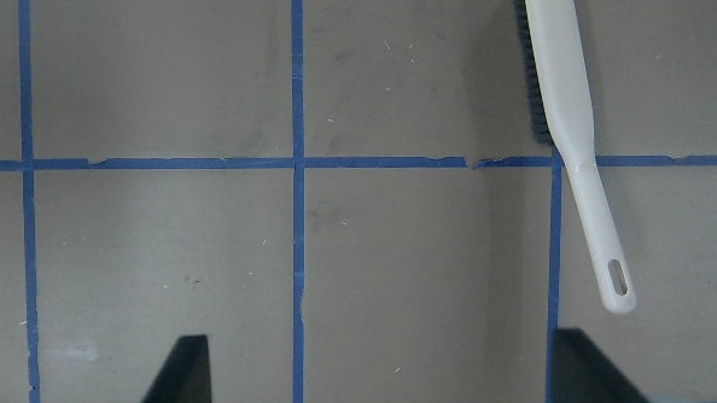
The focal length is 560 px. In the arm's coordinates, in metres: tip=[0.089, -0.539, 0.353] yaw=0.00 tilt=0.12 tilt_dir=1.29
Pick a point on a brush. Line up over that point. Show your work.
Brush: at (558, 87)
Going straight down, the gripper lands at: (339, 209)
Error right in the picture ≈ 0.180 m
Error up in the picture ≈ 0.102 m
Picture right, in the arm's axes = (cos(yaw), sin(yaw)) = (cos(0.00), sin(0.00)) = (1.000, 0.000)
Picture up, in the arm's axes = (-sin(yaw), cos(yaw)) = (0.000, 1.000)
Move = error right × picture right + error up × picture up = 0.180 × (1.000, 0.000) + 0.102 × (0.000, 1.000) = (0.180, 0.102) m
New position = tip + move = (0.089, -0.539) + (0.180, 0.102) = (0.269, -0.437) m
Length of the move = √(0.180² + 0.102²) = 0.207 m
Lined up already (within 0.02 m)? 0.207 ≥ 0.02, so no
